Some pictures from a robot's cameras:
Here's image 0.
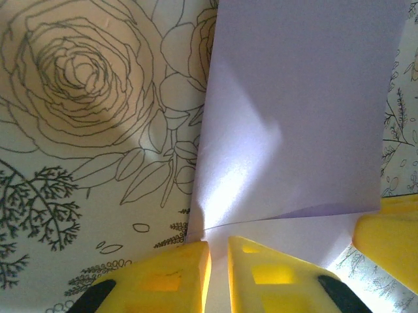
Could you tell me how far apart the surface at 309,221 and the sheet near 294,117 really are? 5.1 centimeters.
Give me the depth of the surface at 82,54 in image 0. 6.0 centimeters.
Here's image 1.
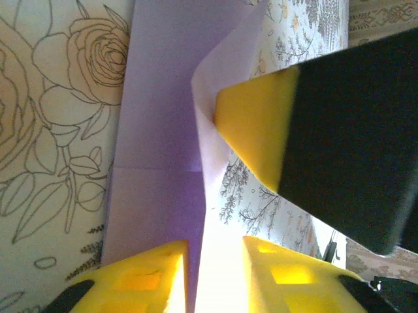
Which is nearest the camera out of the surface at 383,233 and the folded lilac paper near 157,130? The surface at 383,233.
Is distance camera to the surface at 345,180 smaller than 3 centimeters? No.
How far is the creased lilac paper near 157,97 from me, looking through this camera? 9.6 centimeters.
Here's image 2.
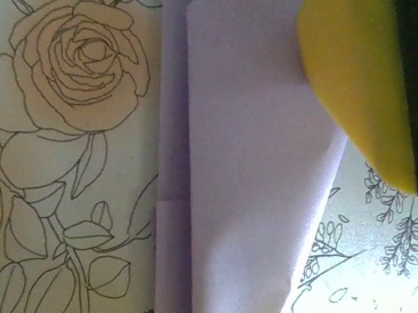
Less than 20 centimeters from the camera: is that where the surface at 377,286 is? Yes.
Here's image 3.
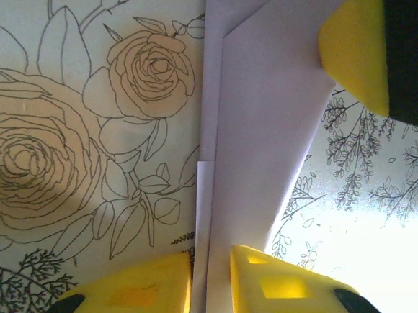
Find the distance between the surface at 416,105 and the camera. 7.0 centimeters.
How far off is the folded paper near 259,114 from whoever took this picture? 9.9 centimeters.
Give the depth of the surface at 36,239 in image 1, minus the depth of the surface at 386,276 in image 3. -8.2 centimeters.
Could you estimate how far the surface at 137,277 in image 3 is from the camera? 7.2 centimeters.
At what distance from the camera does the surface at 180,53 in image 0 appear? 7.2 centimeters.
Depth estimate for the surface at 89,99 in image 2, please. 8.7 centimeters.
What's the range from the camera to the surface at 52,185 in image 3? 7.4 centimeters.
